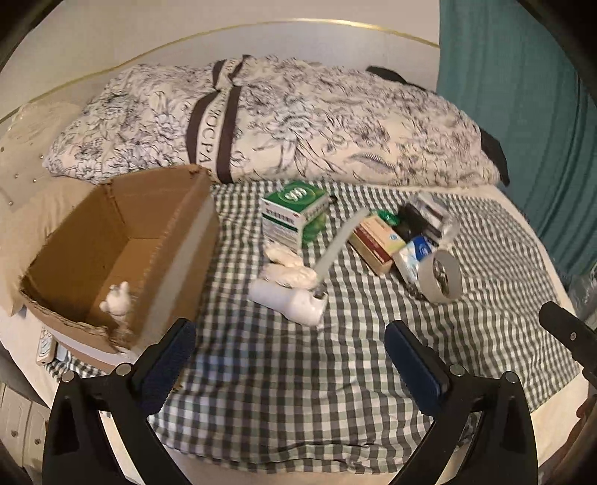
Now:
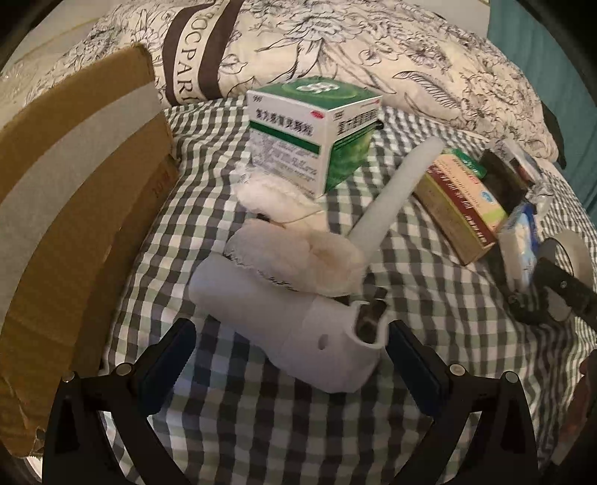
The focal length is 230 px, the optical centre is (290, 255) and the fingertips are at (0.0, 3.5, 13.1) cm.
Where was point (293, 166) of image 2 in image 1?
[285, 237]
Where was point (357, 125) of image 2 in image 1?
[316, 214]
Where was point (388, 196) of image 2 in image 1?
[331, 249]
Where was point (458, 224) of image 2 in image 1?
[370, 256]
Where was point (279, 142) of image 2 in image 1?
[277, 225]
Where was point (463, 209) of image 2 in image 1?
[373, 248]
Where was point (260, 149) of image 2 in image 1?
[268, 228]
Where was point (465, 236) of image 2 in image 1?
[374, 261]
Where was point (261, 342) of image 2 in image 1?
[279, 308]
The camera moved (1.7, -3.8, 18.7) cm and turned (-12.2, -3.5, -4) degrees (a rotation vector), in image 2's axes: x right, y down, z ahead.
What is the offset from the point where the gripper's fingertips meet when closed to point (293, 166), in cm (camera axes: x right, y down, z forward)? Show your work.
Match in image 1: (285, 237)
Lens distortion: too large to triangulate
Depth by eye ≈ 16.9 cm
Right of the camera ≈ 0.3 cm
Down from the camera ≈ -6.9 cm
From the fingertips = (right, down, depth) - fingertips = (0.3, -6.9, 16.9) - (0.0, 3.5, 13.1) = (0.3, -10.4, 3.8) cm
Is that point where the fingertips would close? no
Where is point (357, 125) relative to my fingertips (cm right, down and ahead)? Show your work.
Match in image 1: (316, 214)
Lens distortion: too large to triangulate
Depth by eye ≈ 15.3 cm
Right of the camera ≈ 5.2 cm
Down from the camera ≈ -10.1 cm
From the fingertips = (right, down, depth) - fingertips = (5.2, -10.1, 15.3) - (0.0, 3.5, 13.1) = (5.2, -13.6, 2.2) cm
Is that point where the fingertips would close? no
